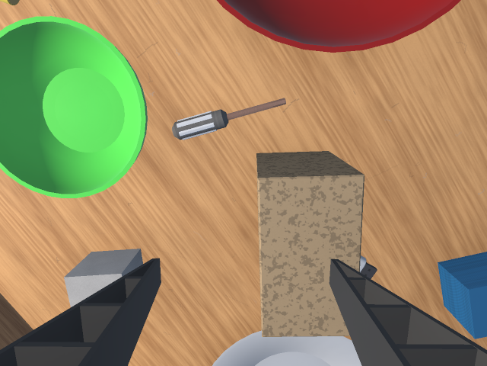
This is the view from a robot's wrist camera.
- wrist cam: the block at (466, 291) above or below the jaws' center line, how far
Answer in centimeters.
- Down 4.6cm.
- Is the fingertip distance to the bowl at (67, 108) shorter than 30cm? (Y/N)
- Y.
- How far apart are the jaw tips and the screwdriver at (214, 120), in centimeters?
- 11.2cm.
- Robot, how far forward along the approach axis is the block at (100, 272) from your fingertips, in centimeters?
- 6.4cm.
